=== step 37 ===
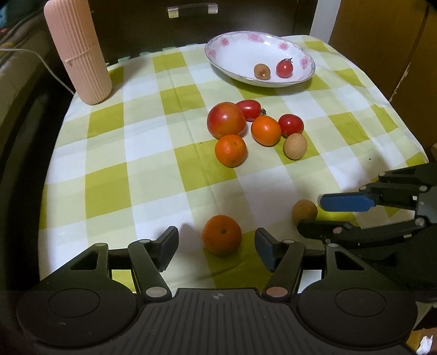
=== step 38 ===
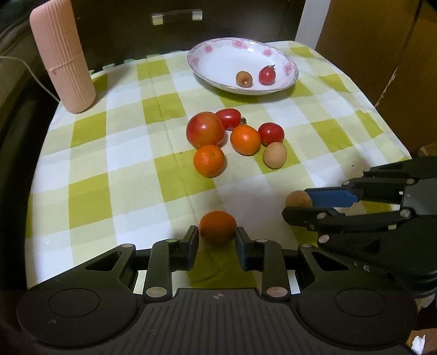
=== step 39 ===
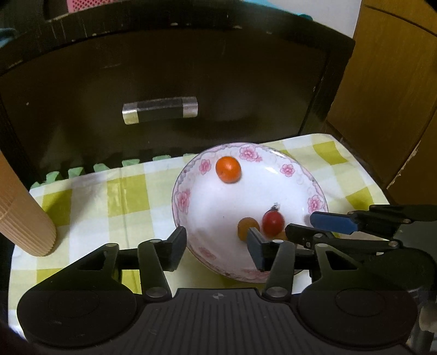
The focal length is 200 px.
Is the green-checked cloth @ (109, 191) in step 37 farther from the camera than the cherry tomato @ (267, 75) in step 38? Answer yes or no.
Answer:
no
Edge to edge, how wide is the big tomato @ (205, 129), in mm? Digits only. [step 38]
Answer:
41
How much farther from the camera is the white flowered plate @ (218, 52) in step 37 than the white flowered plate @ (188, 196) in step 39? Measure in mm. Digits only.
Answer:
64
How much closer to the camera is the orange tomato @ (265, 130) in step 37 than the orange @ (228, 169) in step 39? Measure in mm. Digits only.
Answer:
34
